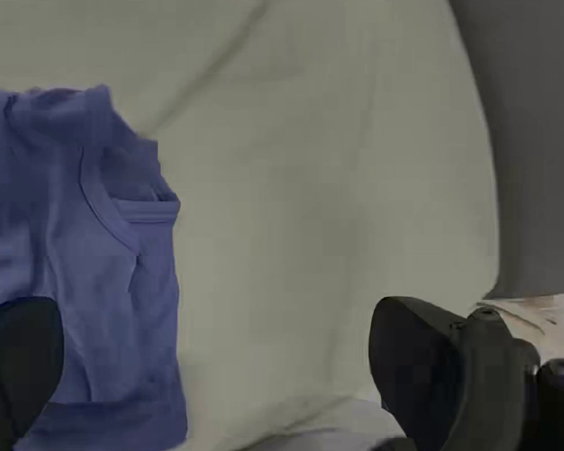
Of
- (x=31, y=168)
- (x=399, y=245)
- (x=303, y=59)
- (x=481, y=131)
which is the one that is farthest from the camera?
(x=481, y=131)

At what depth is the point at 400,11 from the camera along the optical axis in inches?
18.98

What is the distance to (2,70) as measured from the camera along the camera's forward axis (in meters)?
0.119

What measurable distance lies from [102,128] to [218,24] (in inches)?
5.28

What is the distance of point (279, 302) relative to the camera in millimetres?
259

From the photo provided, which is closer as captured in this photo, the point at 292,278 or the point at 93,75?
the point at 93,75

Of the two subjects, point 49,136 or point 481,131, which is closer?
point 49,136

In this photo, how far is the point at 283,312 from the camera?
0.262m

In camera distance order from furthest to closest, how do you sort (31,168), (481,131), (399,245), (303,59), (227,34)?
(481,131) > (399,245) > (303,59) > (227,34) > (31,168)

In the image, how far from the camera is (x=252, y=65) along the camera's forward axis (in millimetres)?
244

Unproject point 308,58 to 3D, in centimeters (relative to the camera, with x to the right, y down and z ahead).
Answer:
(3.1, -16.1, 29.1)

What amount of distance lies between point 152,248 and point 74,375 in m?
0.092

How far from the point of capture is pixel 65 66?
0.145 metres

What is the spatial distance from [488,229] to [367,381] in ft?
1.867

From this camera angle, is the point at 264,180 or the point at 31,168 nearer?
the point at 31,168

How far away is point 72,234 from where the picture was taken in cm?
15.3

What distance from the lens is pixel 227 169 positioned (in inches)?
8.90

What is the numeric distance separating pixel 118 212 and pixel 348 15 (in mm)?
370

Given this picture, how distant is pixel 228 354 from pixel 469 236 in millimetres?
558

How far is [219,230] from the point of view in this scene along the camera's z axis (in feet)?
0.727

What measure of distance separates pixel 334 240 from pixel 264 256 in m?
0.085

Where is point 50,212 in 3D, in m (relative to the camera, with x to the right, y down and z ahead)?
(-0.122, -0.001, 0.145)

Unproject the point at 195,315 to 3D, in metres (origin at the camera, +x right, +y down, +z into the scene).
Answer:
(-0.055, 0.062, 0.209)
